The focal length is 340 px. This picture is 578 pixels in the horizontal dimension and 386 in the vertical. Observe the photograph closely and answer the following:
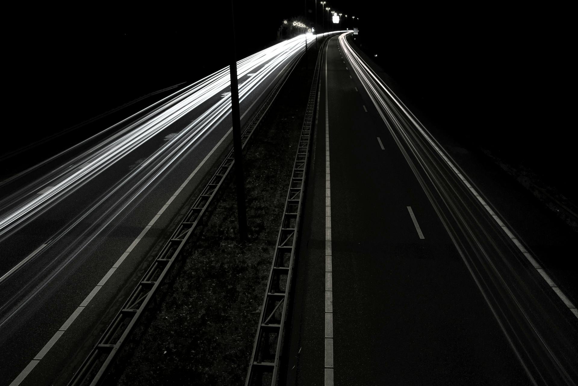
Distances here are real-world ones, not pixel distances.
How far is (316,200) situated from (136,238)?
6165 millimetres

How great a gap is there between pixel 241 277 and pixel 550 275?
25.8ft

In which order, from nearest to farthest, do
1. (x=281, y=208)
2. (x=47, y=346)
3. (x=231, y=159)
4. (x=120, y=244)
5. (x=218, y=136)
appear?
(x=47, y=346)
(x=120, y=244)
(x=281, y=208)
(x=231, y=159)
(x=218, y=136)

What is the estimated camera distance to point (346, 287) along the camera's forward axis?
27.6 feet

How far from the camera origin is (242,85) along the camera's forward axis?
33.3 meters

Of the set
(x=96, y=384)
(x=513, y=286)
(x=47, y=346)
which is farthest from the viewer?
(x=513, y=286)

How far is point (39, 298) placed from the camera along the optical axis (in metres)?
8.10

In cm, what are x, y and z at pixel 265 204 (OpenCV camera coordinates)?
(-85, 40, 1254)

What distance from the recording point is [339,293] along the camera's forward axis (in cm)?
820

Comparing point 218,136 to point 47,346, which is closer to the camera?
point 47,346

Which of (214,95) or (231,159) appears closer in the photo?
(231,159)

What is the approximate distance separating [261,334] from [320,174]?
9050mm

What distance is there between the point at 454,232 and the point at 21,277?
12.1m

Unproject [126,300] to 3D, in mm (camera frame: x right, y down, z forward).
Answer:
(-3763, 2479, 7965)

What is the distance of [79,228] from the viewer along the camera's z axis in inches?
423

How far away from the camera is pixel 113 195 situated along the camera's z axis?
12.9 meters

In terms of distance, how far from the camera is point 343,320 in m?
7.43

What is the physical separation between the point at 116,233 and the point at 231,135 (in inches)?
413

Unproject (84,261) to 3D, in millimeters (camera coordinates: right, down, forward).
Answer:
(-5532, 1860, 9297)

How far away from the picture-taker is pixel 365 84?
34.2 metres

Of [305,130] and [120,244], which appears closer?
[120,244]

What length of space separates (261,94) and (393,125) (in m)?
12.4

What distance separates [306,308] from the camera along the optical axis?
25.4ft
